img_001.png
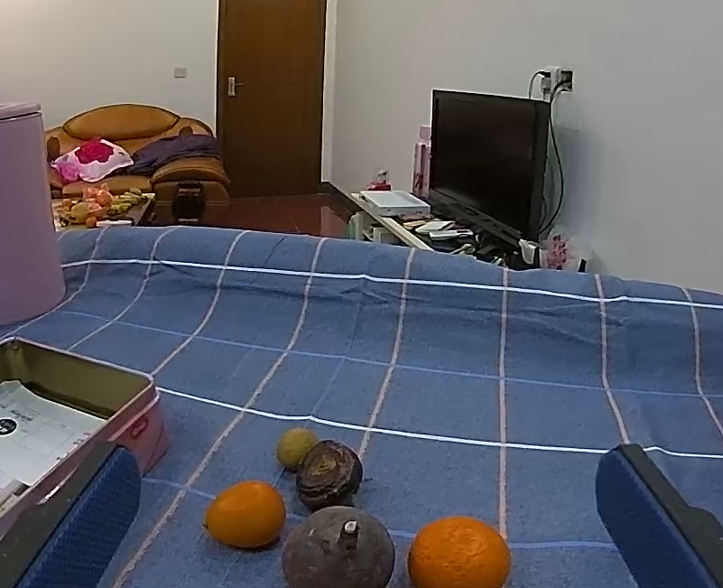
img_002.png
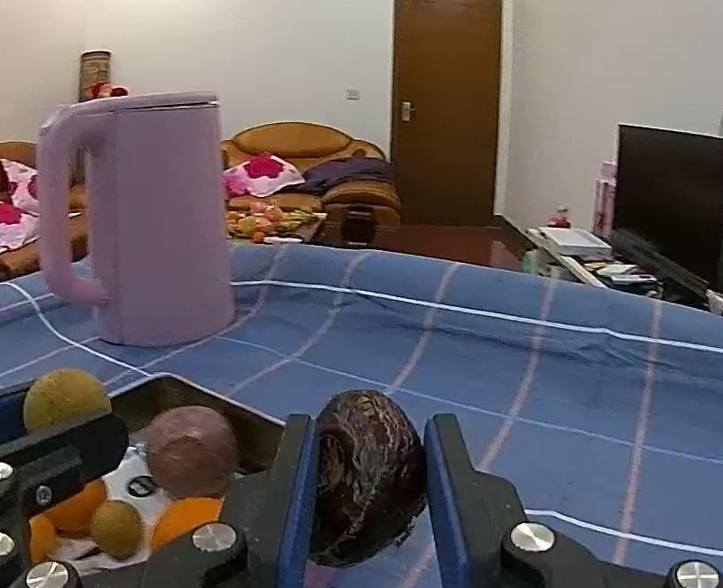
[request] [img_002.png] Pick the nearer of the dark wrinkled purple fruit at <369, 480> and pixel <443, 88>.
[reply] dark wrinkled purple fruit at <369, 480>
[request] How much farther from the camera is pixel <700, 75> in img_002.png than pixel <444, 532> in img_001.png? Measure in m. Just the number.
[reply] 1.332
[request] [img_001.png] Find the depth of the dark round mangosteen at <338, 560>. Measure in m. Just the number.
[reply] 0.209
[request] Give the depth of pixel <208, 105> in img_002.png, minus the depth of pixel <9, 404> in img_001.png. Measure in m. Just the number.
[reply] 0.097
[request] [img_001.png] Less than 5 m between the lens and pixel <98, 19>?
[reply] yes
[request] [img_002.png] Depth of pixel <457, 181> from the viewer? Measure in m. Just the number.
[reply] 4.358
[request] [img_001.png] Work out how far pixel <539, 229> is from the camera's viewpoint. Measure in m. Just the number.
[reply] 1.673
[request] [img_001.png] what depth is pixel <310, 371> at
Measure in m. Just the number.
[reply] 0.427
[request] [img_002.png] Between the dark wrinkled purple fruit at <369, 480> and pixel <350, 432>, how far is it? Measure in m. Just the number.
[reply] 0.012
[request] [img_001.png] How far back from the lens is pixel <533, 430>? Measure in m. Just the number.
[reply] 0.359
